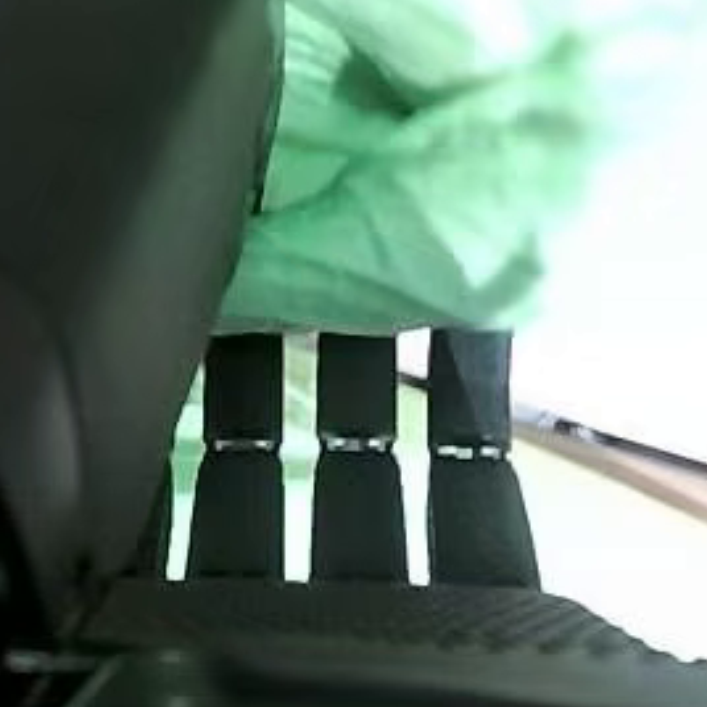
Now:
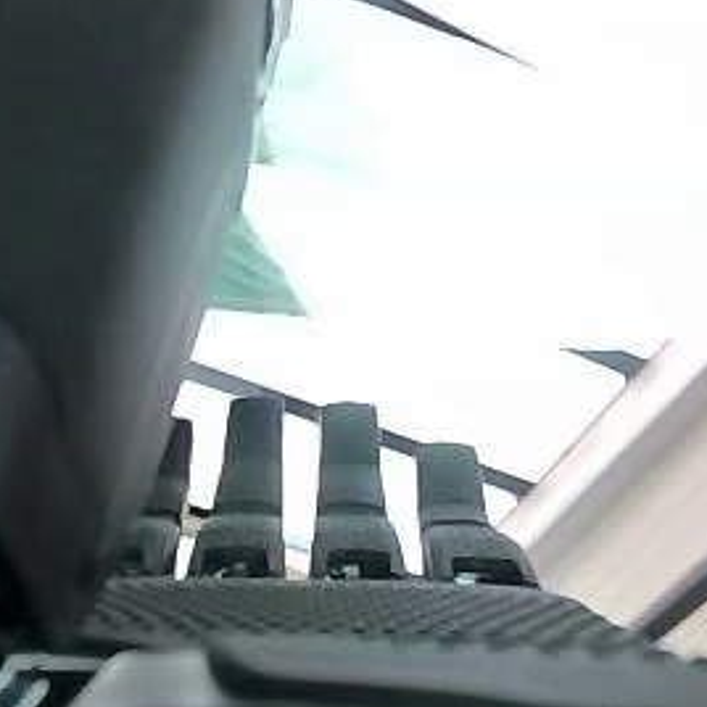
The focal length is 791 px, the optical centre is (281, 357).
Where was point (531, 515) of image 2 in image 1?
out of view
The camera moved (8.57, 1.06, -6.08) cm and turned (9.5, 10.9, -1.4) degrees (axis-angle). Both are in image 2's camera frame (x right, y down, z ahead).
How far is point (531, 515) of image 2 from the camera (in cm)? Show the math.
Match in image 1: out of view, so can't triangulate
Depth by eye ≈ 37.0 cm
